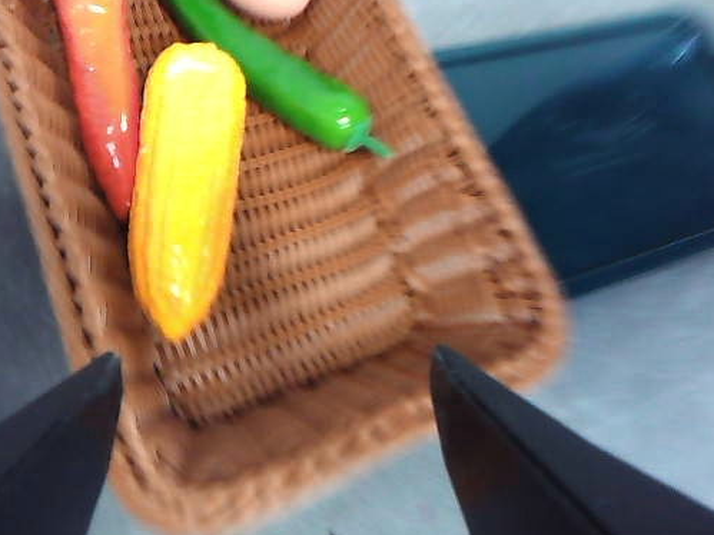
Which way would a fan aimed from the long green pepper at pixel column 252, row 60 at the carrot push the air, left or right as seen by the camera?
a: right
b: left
b
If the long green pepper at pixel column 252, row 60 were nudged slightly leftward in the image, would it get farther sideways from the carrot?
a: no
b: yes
a
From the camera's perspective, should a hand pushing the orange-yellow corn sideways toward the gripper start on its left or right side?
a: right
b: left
b
